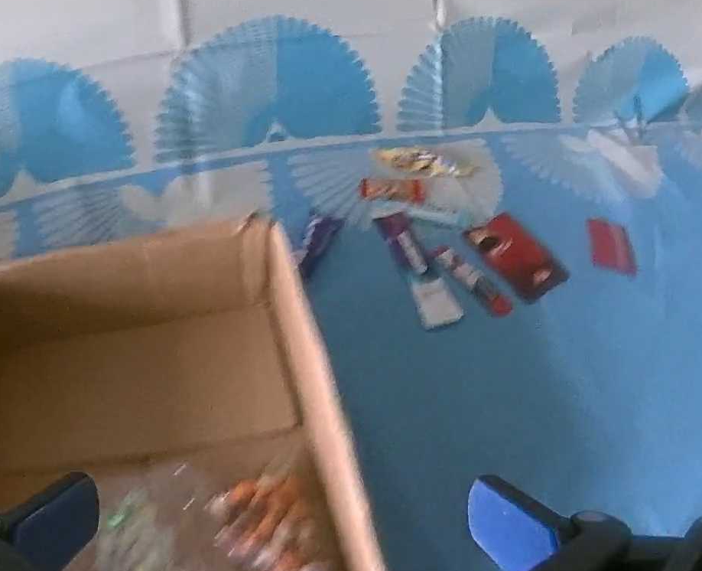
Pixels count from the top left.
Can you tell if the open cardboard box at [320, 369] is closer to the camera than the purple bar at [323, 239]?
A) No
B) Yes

B)

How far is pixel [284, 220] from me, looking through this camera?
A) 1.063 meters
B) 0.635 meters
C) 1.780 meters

B)

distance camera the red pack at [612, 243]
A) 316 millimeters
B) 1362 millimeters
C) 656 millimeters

C)

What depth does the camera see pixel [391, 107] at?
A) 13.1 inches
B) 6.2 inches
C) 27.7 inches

C)

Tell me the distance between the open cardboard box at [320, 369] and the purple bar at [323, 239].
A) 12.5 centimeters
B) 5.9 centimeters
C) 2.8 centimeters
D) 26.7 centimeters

D)

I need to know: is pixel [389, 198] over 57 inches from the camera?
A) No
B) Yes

A)

